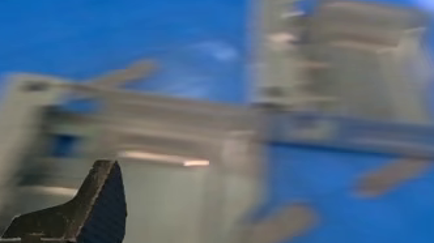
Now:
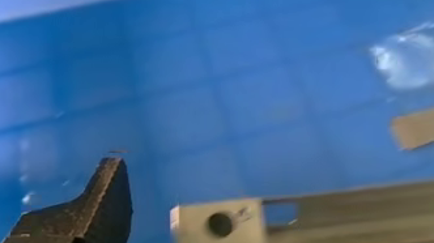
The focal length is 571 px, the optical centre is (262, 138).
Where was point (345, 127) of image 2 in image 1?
out of view
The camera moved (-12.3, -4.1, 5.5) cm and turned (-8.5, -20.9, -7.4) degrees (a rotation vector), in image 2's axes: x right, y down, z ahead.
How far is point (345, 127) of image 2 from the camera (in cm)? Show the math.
In image 1: out of view, so can't triangulate
Estimated depth ≈ 23.0 cm
